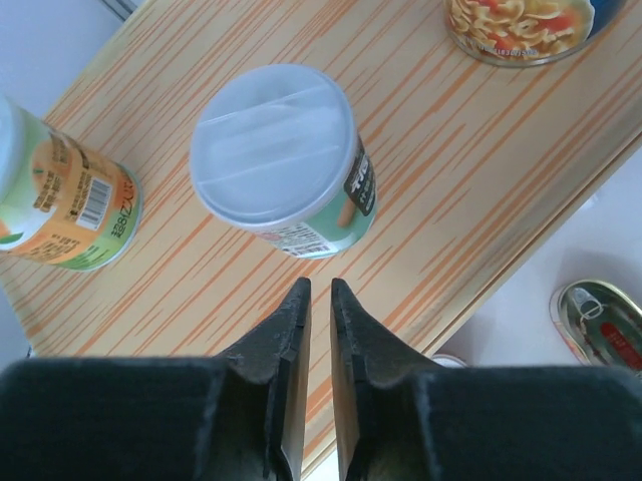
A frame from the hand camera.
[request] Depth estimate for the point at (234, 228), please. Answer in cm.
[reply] 22.2 cm
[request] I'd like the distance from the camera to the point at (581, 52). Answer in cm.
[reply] 18.6 cm
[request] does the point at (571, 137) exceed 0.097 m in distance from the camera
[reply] Yep
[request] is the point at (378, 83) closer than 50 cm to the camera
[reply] Yep
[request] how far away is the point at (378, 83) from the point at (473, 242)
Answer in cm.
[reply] 10.4 cm
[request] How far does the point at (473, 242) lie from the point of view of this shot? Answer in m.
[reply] 0.179 m
